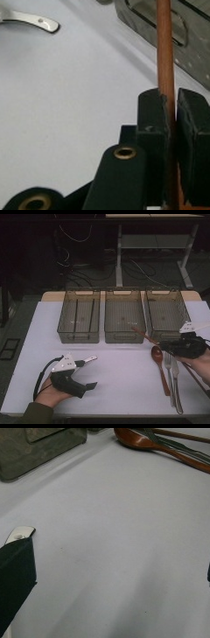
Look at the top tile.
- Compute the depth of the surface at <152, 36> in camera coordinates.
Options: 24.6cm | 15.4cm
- 24.6cm
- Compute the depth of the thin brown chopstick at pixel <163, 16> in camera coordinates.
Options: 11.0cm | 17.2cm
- 11.0cm
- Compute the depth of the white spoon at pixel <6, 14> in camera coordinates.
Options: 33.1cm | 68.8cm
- 33.1cm
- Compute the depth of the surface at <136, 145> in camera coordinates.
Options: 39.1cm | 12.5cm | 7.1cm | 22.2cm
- 7.1cm
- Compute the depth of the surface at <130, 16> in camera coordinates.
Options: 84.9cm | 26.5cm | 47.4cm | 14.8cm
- 26.5cm
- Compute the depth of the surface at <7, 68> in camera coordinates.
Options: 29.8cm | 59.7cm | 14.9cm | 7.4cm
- 29.8cm
